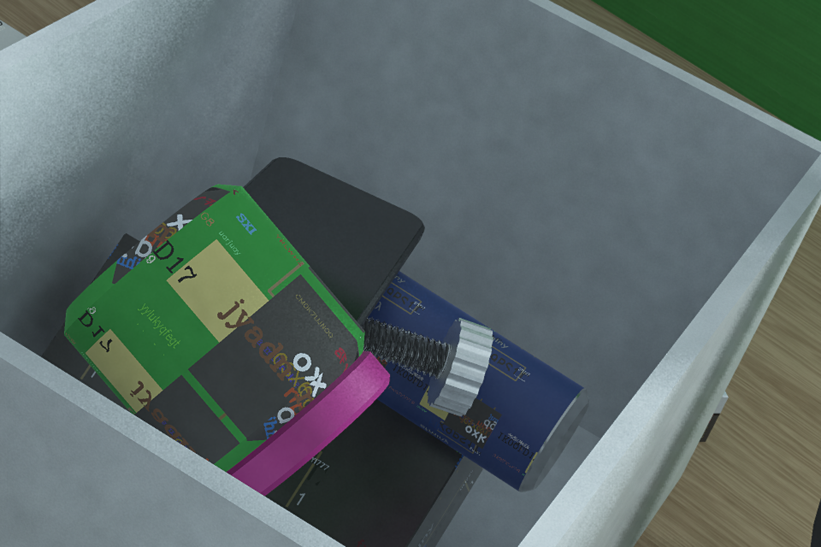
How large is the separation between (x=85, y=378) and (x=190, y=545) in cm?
26.0

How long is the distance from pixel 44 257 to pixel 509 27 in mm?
256

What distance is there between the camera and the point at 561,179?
0.934 meters

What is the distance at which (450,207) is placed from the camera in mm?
975

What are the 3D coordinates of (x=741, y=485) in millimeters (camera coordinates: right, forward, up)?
(182, 1002, -117)

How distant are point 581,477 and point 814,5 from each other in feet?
2.446

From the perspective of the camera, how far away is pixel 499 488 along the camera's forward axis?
3.089 ft

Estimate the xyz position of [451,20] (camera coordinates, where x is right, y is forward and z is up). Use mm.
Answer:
(21, 923, 129)

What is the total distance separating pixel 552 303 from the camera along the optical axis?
0.971 m

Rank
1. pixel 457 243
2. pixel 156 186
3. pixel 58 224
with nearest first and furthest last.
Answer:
pixel 58 224
pixel 156 186
pixel 457 243

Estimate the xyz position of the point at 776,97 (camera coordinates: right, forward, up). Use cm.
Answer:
(26.9, 133.6, 12.9)

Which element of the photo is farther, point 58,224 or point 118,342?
point 58,224

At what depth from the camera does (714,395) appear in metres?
0.902

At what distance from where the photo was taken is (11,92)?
74.2cm

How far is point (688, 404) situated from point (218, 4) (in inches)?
11.65

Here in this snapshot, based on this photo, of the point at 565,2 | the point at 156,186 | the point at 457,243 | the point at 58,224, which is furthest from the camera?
the point at 565,2

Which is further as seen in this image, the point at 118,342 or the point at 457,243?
the point at 457,243

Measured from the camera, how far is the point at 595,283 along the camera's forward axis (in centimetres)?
95.2

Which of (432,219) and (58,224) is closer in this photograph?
(58,224)

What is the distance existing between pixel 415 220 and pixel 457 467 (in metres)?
0.115

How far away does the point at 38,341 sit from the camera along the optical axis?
2.920 ft

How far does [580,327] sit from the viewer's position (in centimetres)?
96.9

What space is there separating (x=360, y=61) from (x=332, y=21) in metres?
0.026
